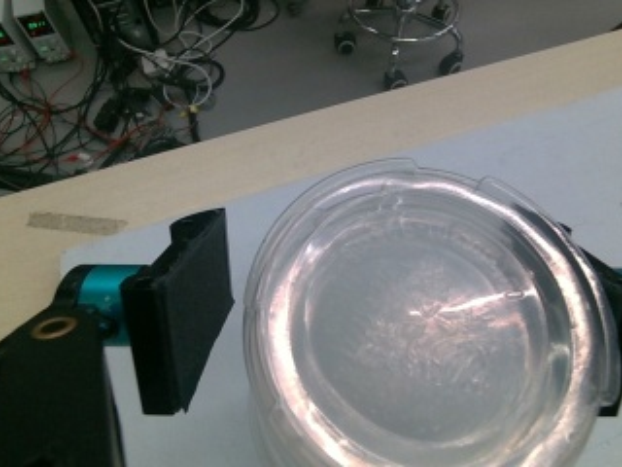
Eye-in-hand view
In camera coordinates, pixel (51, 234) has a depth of 0.289m.
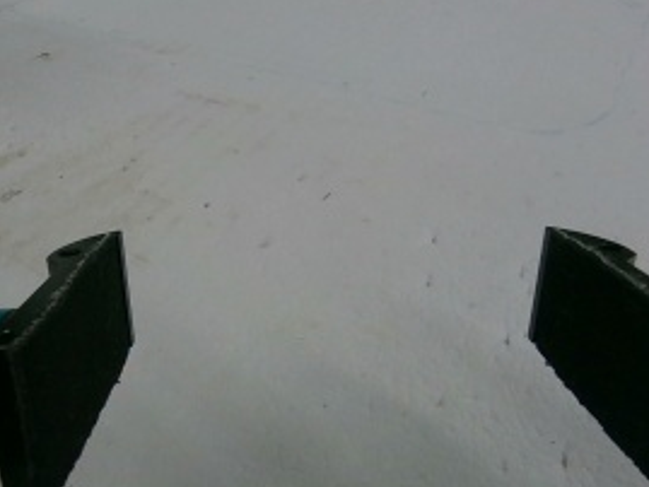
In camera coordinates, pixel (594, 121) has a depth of 0.227m.
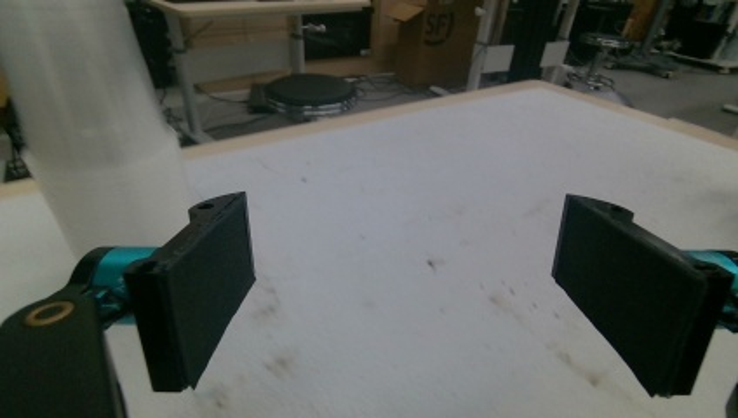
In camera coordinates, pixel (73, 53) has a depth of 0.164m.
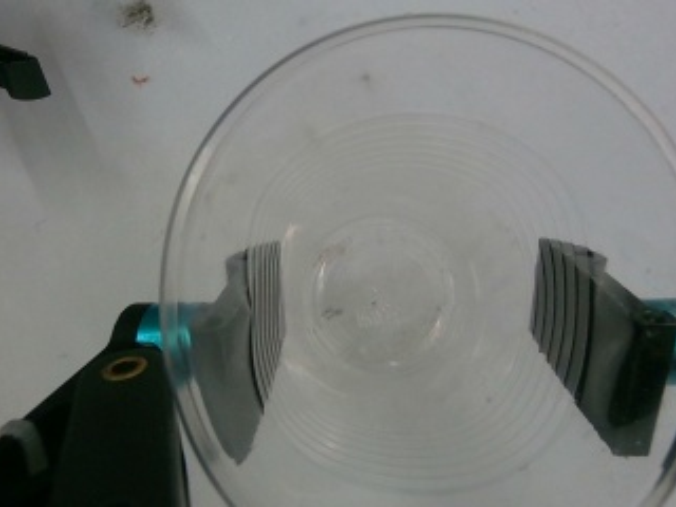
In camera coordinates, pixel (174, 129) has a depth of 0.269m.
